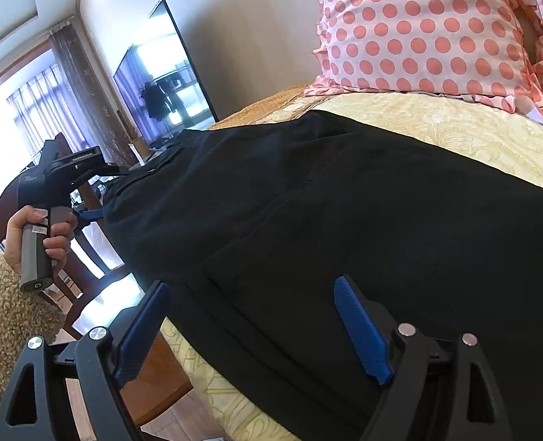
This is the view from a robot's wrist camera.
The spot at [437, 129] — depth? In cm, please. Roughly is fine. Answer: 22 centimeters
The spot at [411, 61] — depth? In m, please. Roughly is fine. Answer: 0.29 meters
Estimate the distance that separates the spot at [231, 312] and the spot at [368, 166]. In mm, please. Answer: 151 millimeters
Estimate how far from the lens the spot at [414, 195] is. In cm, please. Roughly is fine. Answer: 15 centimeters
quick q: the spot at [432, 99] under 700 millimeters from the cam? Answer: Yes
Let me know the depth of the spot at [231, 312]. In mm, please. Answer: 128 millimeters
